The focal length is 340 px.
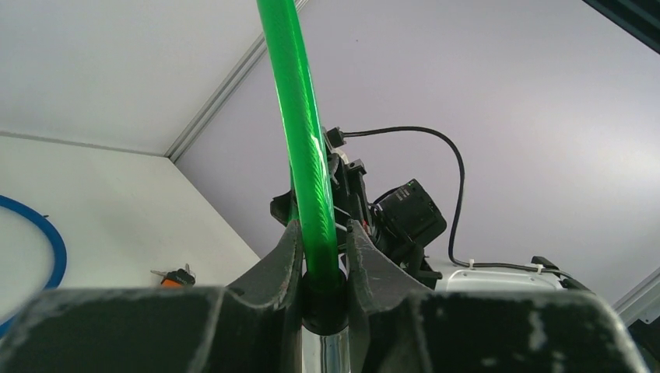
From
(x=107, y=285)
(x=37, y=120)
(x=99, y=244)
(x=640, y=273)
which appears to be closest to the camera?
(x=107, y=285)

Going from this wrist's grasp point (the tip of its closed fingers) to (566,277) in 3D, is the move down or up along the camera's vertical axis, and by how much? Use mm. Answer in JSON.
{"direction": "down", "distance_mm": 101}

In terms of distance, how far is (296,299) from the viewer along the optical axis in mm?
74

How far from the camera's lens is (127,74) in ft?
2.117

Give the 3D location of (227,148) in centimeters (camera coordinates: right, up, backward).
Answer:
(-28.3, 10.6, -90.9)

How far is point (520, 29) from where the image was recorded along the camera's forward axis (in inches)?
29.60

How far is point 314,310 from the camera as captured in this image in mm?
106

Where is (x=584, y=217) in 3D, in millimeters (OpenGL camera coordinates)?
(552, -66, -725)

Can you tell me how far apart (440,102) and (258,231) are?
1.845 feet

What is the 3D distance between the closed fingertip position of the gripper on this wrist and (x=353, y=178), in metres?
0.209

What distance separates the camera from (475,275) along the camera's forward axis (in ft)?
1.359

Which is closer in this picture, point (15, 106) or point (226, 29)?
point (15, 106)

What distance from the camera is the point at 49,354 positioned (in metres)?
0.031

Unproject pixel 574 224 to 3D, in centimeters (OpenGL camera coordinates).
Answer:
(53.5, -8.0, -72.9)

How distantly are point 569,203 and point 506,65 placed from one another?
34.0cm

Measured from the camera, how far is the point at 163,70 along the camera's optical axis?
2.318 ft

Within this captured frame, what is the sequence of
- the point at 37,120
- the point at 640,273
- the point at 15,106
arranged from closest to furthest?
the point at 15,106 → the point at 37,120 → the point at 640,273

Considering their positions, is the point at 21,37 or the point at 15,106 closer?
the point at 21,37

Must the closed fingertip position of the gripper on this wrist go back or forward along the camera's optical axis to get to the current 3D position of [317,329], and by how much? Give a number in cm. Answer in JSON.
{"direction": "back", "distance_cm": 4.2}

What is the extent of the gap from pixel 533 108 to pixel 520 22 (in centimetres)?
19.8

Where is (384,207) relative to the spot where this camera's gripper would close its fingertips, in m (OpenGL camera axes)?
(0.064, -0.005, -0.242)

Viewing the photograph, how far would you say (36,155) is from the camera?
0.547 meters

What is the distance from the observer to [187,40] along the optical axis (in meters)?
0.697

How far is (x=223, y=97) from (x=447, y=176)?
0.614m

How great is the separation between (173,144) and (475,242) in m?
0.815

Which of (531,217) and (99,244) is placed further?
(531,217)

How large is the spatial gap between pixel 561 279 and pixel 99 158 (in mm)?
822
